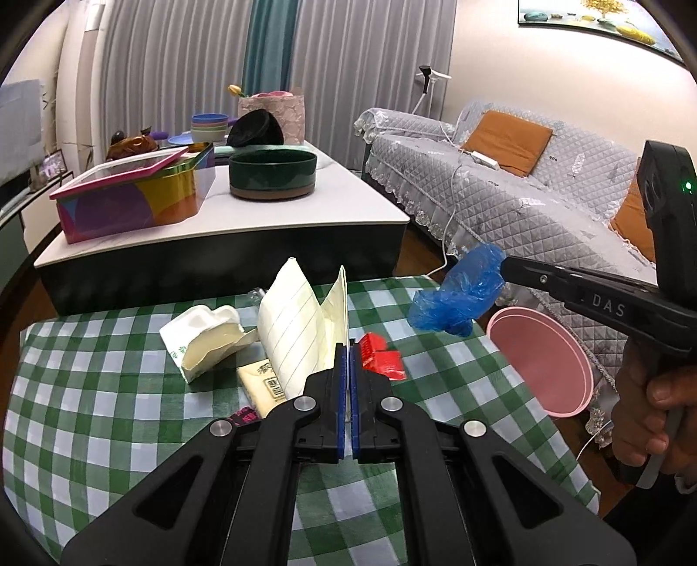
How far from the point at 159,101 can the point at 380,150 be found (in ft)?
5.583

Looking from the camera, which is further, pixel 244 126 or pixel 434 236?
pixel 434 236

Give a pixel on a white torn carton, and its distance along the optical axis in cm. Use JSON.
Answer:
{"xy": [205, 340], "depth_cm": 19.9}

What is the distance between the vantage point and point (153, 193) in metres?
0.255

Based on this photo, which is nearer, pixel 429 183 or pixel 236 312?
pixel 236 312

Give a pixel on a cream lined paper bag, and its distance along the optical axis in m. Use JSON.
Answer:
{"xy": [301, 322], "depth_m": 0.146}

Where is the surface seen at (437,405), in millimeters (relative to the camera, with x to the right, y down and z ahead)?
(92, 126, 246)

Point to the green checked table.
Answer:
[87,414]

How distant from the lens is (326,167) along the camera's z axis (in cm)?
57.6

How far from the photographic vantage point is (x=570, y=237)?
0.530 meters

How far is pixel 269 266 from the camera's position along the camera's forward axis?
1.102 ft

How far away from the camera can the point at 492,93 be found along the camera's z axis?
1.390 m

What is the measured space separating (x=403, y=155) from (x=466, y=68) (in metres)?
1.386

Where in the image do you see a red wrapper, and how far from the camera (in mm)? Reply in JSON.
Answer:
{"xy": [381, 362], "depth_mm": 239}

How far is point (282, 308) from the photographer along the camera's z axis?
0.490 feet

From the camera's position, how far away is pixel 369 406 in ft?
0.267

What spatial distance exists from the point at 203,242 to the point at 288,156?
0.242 m

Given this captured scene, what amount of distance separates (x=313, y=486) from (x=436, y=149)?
148.5 centimetres

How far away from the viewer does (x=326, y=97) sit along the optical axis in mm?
1734

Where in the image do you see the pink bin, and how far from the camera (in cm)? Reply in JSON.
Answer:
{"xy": [540, 357], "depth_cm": 45.8}

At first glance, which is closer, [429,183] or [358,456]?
[358,456]

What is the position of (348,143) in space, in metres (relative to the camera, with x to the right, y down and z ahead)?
(-0.004, -1.178, 2.034)
